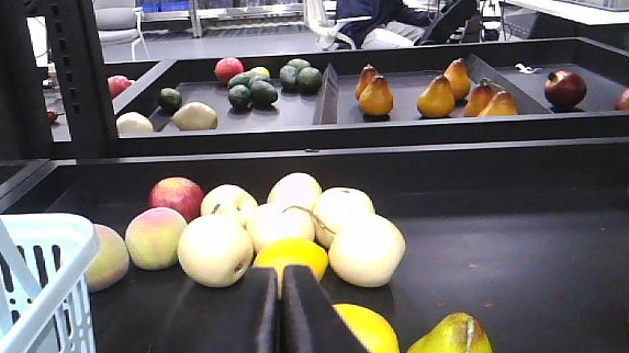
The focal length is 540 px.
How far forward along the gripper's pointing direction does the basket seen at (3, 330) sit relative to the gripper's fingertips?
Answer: 17.0 centimeters
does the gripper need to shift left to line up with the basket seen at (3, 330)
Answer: yes
